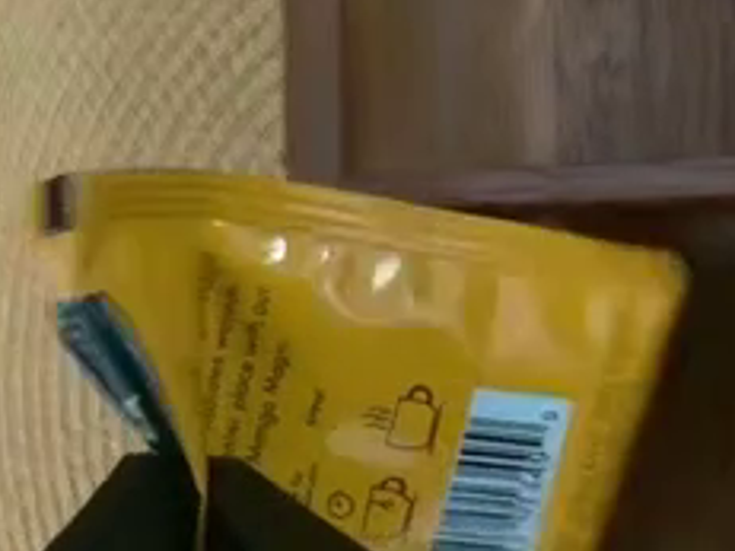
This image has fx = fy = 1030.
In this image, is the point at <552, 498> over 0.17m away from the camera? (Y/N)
N.
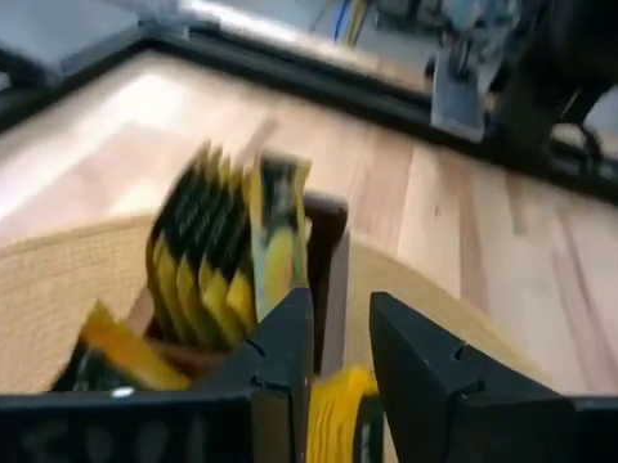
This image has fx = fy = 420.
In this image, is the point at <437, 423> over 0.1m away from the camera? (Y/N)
N.
